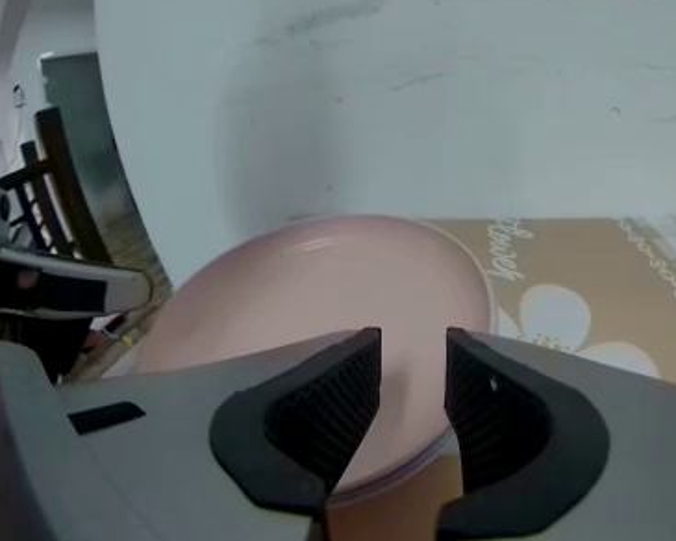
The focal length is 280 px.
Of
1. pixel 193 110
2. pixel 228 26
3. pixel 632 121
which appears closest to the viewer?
pixel 632 121

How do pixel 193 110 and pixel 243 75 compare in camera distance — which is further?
pixel 193 110

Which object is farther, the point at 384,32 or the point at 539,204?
the point at 539,204

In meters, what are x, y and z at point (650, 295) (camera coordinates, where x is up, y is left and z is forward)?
(-0.043, -0.262, 0.155)

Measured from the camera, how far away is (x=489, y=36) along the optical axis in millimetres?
202

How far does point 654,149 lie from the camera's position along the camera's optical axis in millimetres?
175

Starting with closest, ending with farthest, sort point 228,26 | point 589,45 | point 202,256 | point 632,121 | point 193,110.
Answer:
1. point 589,45
2. point 632,121
3. point 228,26
4. point 193,110
5. point 202,256

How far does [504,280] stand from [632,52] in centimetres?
30.2

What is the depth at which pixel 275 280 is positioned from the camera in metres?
0.251

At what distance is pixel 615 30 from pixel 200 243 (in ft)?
2.766

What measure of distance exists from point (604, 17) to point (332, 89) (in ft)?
1.153

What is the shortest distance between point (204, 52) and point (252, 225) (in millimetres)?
320

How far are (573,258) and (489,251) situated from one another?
0.296 ft

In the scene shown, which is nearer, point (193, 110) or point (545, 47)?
point (545, 47)

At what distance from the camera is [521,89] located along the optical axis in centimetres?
22.1

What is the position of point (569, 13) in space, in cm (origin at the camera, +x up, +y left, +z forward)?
(26.1, -23.4, 14.5)

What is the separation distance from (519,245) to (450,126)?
0.165m

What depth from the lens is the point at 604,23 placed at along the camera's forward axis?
0.130m

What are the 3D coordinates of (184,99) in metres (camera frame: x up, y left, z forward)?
(0.299, 0.310, 0.456)

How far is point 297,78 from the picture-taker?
1.107 feet

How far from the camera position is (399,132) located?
319 millimetres

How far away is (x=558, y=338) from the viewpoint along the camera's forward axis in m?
0.173

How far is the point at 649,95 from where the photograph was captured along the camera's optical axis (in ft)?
0.481
